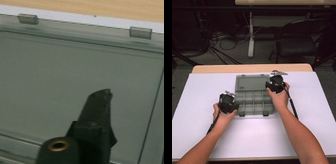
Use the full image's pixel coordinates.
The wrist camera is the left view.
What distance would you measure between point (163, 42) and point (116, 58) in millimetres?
46

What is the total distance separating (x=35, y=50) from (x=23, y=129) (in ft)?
0.278

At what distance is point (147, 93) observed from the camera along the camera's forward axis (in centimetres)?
17.7

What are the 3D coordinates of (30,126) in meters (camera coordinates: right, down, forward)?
(-0.037, 0.033, 0.180)

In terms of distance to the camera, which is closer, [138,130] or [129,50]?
[138,130]

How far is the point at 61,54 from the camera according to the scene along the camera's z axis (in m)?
0.226

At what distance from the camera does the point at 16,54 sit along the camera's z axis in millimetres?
238

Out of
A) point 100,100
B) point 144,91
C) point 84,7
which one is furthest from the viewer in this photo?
point 84,7

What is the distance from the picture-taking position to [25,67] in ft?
0.732

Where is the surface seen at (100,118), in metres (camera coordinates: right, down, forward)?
(0.006, 0.012, 0.077)

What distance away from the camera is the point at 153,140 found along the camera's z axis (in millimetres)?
151

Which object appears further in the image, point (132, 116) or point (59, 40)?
point (59, 40)

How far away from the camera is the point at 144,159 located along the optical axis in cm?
14.4

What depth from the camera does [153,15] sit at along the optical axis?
0.263m

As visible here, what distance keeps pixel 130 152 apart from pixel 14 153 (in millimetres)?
78

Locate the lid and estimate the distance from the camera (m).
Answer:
(56,89), 0.199 m

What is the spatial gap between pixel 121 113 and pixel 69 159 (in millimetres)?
111

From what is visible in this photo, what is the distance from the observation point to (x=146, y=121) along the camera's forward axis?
16.2 cm
